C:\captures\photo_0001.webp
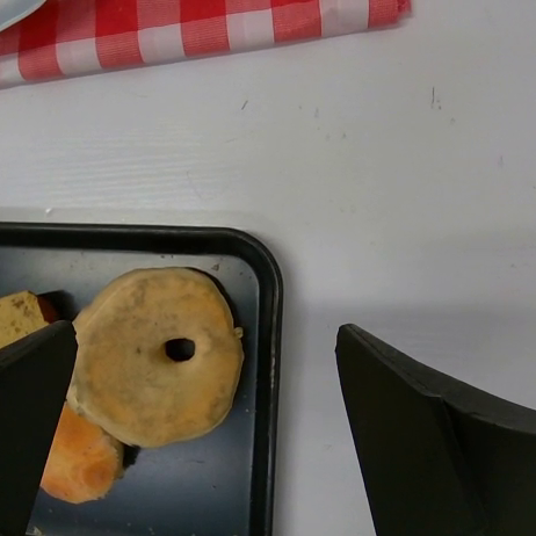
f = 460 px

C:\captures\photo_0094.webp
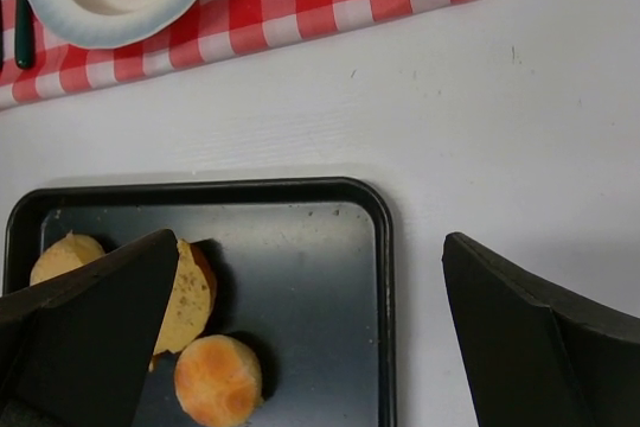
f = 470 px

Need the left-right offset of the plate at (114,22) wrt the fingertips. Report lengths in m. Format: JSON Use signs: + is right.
{"right_m": -0.169}
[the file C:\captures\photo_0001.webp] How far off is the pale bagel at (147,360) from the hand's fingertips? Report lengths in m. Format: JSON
{"answer_m": 0.129}
